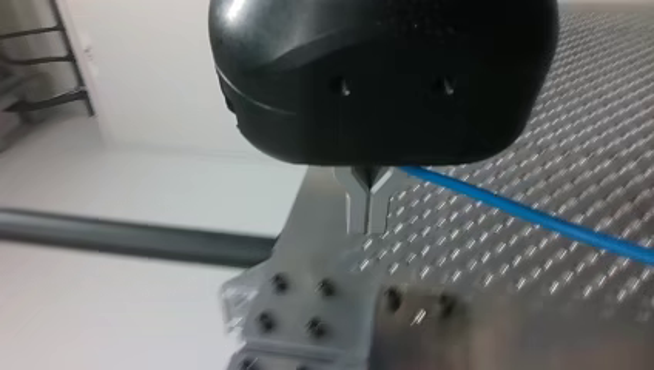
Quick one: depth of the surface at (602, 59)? 58.5 cm
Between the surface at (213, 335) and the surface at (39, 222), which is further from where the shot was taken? The surface at (213, 335)
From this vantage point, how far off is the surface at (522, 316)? 27.8 cm
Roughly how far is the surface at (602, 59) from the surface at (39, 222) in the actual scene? 64.3 cm
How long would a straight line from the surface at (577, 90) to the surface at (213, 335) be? 92.4 cm
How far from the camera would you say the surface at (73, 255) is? 132.7 cm
